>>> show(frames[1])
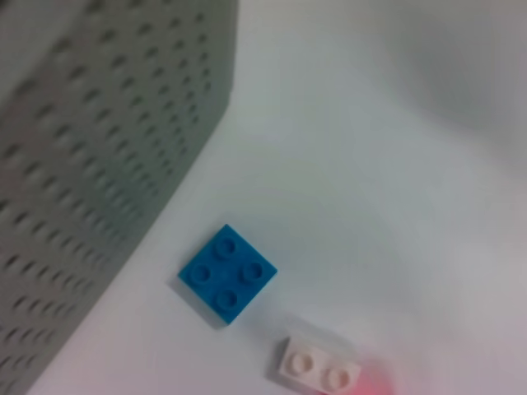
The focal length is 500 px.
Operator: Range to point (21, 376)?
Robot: 17.3 cm
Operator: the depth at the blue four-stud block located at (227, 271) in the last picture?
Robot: 21.6 cm
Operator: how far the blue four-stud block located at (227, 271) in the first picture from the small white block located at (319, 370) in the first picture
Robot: 5.6 cm
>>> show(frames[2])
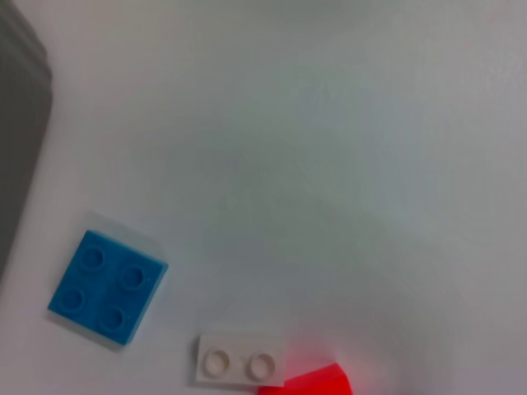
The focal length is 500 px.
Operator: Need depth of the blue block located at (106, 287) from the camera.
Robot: 17.9 cm
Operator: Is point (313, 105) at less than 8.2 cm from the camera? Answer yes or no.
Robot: No
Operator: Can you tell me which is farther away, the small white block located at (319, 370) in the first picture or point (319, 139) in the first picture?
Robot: Point (319, 139) in the first picture
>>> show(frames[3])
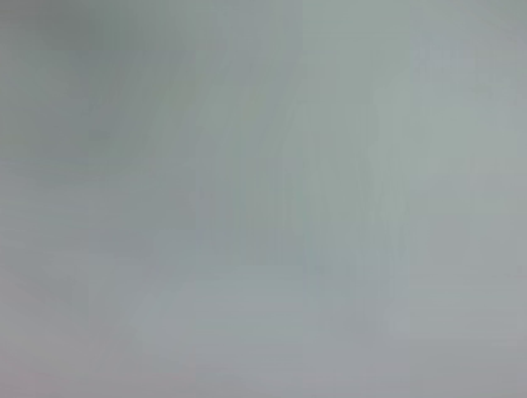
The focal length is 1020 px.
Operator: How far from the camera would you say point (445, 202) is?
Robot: 33.3 cm
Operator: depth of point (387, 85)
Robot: 34.6 cm
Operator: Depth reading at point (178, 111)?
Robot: 33.1 cm
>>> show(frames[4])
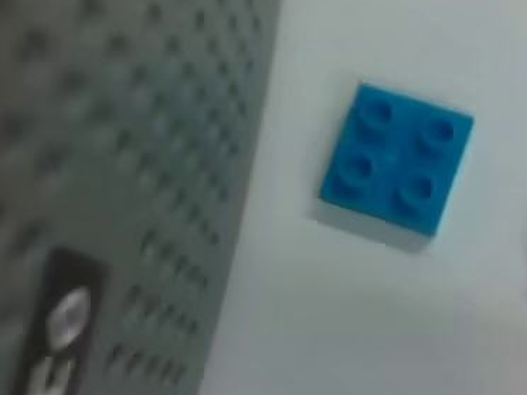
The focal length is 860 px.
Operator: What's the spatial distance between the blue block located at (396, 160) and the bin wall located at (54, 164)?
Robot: 12.3 cm
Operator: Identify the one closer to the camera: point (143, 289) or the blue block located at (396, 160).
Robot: Point (143, 289)
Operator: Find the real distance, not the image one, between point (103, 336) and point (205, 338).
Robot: 6.8 cm
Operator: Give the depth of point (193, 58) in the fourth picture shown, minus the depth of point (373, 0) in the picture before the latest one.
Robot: -20.3 cm
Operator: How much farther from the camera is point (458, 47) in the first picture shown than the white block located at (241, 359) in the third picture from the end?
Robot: 7.7 cm
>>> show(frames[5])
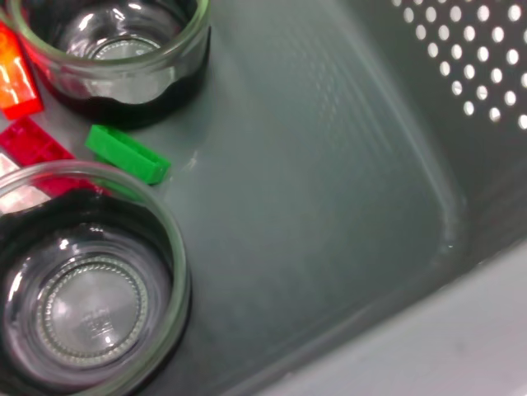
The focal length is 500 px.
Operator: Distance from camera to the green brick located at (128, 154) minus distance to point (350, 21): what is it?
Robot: -5.3 cm
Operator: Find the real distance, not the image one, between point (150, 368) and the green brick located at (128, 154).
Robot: 8.9 cm
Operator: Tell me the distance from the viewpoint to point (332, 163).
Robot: 22.4 cm
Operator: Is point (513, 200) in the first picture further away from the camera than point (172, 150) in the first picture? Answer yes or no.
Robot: Yes
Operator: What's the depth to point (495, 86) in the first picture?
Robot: 25.2 cm
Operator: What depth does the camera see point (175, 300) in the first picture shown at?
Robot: 22.2 cm
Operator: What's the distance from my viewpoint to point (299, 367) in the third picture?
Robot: 30.5 cm
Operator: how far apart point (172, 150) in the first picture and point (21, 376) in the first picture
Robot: 9.3 cm
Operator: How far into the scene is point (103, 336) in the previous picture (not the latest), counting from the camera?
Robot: 13.4 cm
